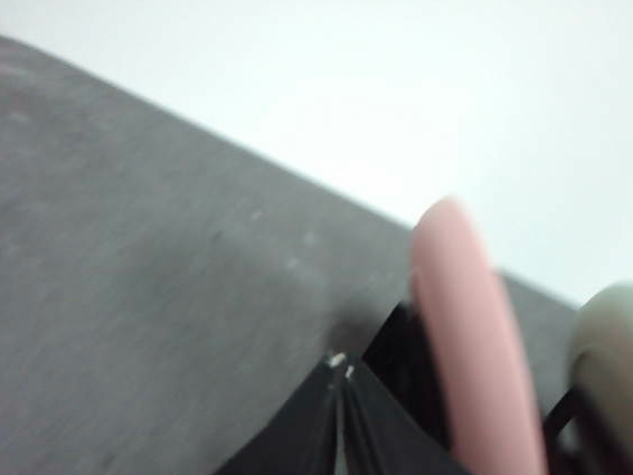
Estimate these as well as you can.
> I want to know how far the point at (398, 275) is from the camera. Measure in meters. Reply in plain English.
Maybe 0.599 m.
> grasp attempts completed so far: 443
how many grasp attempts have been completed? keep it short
443 grasp attempts
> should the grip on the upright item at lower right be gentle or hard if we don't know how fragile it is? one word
Gentle
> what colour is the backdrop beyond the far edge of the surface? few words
Bright white
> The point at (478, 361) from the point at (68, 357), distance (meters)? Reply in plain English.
0.219 m
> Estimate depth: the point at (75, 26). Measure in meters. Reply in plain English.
0.658 m or so.
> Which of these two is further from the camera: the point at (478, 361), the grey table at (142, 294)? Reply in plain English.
That would be the grey table.
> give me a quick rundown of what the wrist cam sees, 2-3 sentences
A tilted view over a plain grey surface with a bright white background behind it. At the lower right, a pink rounded item and a pale one stand upright against something black. Dark, blurry parts, probably the gripper, poke in at the bottom edge.
